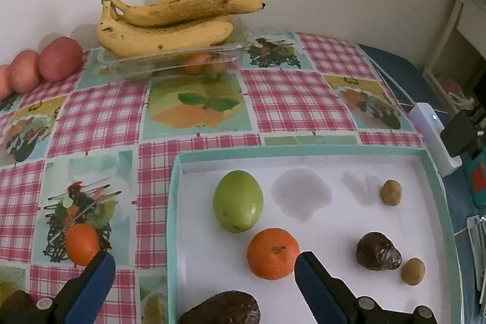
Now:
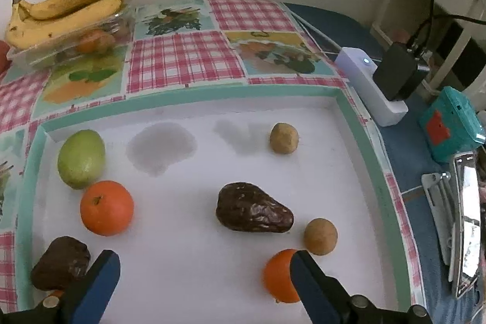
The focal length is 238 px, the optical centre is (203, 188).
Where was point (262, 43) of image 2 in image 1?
[356, 92]
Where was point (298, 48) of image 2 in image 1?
[382, 100]
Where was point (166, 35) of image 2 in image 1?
[271, 69]
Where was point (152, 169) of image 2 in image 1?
[301, 214]
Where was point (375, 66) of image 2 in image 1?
[442, 125]
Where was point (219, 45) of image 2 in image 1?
[325, 91]
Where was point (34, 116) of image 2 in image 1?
[145, 137]
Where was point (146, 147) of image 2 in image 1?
[290, 192]
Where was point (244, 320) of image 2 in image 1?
out of view
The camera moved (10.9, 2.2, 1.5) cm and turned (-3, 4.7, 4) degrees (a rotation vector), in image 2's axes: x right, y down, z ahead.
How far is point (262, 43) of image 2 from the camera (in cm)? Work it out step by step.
Match in image 1: (356, 92)
Lens distortion: too large to triangulate
Estimated depth ~ 25.8 cm
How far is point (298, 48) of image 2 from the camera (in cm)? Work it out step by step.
Match in image 1: (382, 100)
Lens distortion: too large to triangulate
Estimated depth ~ 25.8 cm
